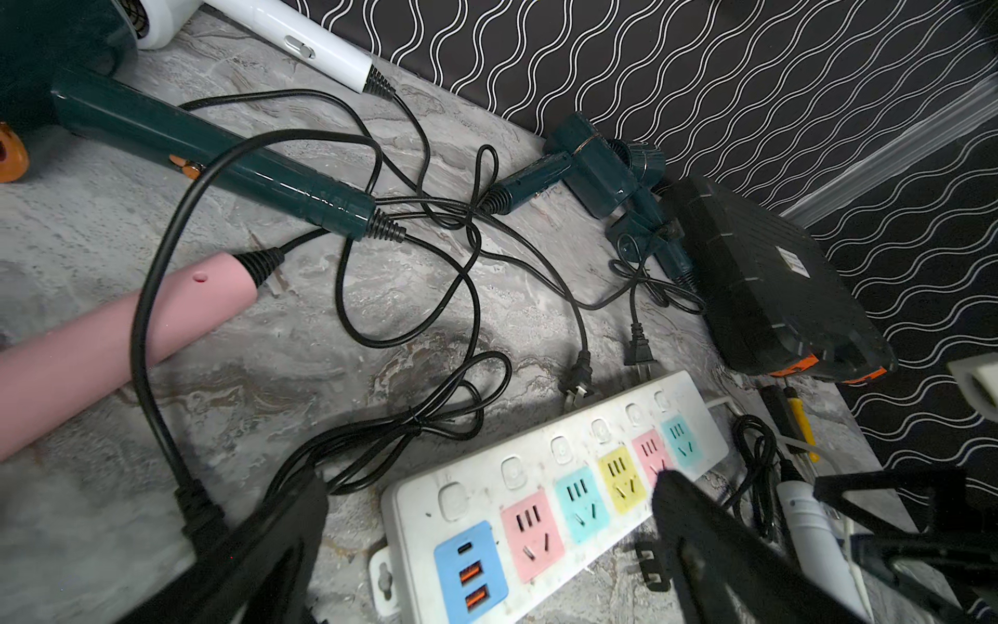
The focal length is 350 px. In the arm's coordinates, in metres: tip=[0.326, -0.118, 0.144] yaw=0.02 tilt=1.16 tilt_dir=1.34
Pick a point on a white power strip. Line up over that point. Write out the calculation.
White power strip: at (497, 525)
Spot straight below the gripper: (372, 529)
Gap right in the image ≈ 0.060 m
Gap up in the image ≈ 0.002 m
Image right, in the arm's axes = (cos(yaw), sin(yaw)) = (cos(0.02), sin(0.02)) = (1.000, 0.020)
Image up, in the arm's axes = (-sin(yaw), cos(yaw)) = (-0.020, 1.000)
Move = gap right · image right + gap up · image up = 0.060 · (1.000, 0.020) + 0.002 · (-0.020, 1.000) = (0.060, 0.003) m
Target = tip + move = (0.326, -0.118) + (0.060, 0.003) = (0.386, -0.115) m
Length of the move = √(0.060² + 0.003²) = 0.060 m
Lined up before moving (within 0.02 m)? 0.060 ≥ 0.02, so no
